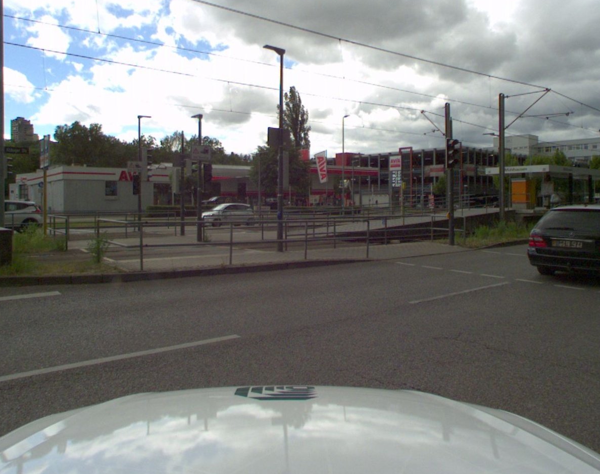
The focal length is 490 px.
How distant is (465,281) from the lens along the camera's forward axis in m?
9.31

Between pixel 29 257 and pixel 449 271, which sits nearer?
pixel 29 257

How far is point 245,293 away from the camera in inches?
309

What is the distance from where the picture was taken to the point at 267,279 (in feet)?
29.4

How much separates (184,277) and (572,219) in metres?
7.60

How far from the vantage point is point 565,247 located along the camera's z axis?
9122 millimetres

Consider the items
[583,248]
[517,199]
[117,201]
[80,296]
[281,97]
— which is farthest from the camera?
[117,201]

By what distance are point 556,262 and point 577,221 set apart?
135cm

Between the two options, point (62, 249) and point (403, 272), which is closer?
point (403, 272)

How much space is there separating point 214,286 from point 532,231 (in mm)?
6044

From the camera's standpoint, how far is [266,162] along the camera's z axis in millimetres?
42751

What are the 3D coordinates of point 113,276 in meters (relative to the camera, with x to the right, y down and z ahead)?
(-3.30, 0.68, 8.47)

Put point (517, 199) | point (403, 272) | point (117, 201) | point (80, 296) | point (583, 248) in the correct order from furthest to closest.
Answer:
point (117, 201)
point (517, 199)
point (403, 272)
point (583, 248)
point (80, 296)

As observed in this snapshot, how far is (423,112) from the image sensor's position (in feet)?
102

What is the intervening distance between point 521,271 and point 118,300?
26.6 ft

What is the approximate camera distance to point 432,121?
30640 millimetres

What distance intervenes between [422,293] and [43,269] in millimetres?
6693

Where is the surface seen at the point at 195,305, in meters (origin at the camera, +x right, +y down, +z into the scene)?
(-1.50, 0.94, 6.88)

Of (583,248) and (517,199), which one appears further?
(517,199)

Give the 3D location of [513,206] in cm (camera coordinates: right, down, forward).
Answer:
(1360, -202, 3248)

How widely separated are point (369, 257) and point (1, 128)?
36.4 feet

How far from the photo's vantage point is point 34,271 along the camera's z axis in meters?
8.48

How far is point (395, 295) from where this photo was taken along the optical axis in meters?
7.95
